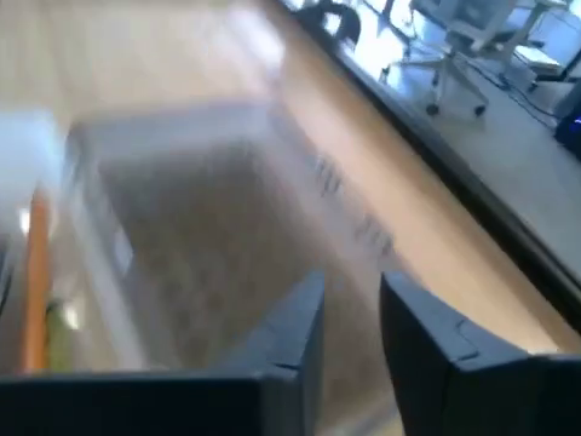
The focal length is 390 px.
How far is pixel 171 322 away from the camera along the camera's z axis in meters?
0.197

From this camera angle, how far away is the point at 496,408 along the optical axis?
4.7 centimetres

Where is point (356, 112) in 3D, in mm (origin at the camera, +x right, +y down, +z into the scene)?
(66, -105, 387)

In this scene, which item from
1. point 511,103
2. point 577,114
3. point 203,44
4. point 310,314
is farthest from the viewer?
point 511,103

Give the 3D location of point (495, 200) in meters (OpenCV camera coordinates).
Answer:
(0.173, -0.015, 0.322)

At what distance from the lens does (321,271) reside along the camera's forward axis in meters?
0.241

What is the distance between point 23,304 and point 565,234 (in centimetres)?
190.6

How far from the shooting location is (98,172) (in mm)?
247

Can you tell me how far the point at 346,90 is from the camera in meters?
0.413

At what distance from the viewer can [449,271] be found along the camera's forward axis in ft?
0.899

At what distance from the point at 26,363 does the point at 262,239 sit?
130 millimetres

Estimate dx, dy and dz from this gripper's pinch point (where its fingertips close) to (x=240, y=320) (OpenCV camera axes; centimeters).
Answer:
(-4.2, 3.5, 9.8)

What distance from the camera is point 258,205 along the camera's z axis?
26.3 centimetres

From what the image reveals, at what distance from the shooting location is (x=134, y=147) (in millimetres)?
269

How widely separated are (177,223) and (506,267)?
24.1 cm

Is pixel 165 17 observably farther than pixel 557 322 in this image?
Yes

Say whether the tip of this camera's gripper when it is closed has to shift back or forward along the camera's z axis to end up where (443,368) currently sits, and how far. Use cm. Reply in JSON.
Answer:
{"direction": "back", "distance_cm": 4.7}

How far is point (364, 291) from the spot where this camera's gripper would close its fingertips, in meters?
0.139

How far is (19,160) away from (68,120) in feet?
0.180

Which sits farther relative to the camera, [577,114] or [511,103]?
[511,103]

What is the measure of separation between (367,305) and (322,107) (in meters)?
0.214

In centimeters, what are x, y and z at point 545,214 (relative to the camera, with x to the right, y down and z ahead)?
(110.4, -1.3, 163.6)

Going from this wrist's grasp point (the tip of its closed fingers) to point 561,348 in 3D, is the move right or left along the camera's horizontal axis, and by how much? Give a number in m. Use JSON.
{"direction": "right", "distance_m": 0.165}

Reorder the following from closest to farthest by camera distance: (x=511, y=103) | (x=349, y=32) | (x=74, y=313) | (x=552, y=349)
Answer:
1. (x=74, y=313)
2. (x=552, y=349)
3. (x=349, y=32)
4. (x=511, y=103)

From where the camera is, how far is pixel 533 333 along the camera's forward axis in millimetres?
255

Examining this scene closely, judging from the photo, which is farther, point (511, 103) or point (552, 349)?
point (511, 103)

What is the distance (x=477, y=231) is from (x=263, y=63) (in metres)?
0.263
